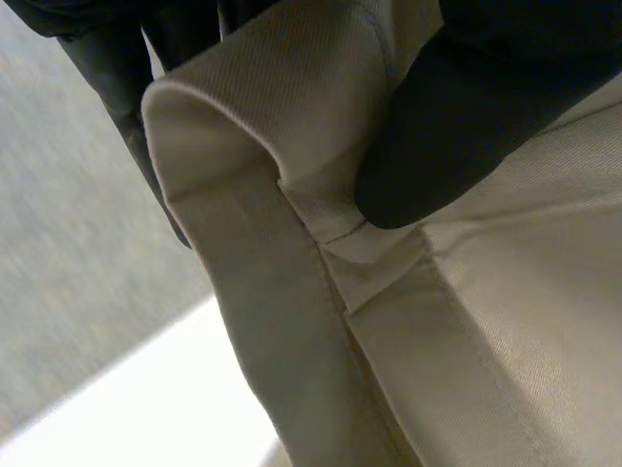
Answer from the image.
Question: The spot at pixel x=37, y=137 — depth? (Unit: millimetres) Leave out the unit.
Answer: 602

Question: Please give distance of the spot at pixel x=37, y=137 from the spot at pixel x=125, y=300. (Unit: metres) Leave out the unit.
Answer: 0.283

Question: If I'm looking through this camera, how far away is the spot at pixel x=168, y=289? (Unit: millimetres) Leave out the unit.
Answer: 722

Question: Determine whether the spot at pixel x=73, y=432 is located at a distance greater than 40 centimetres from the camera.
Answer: Yes.

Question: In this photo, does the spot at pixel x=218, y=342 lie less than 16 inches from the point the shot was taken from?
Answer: No.

